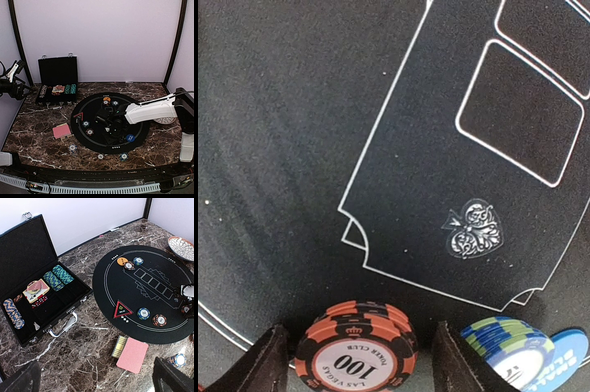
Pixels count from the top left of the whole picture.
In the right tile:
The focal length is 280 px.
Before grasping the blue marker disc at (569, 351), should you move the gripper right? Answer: yes
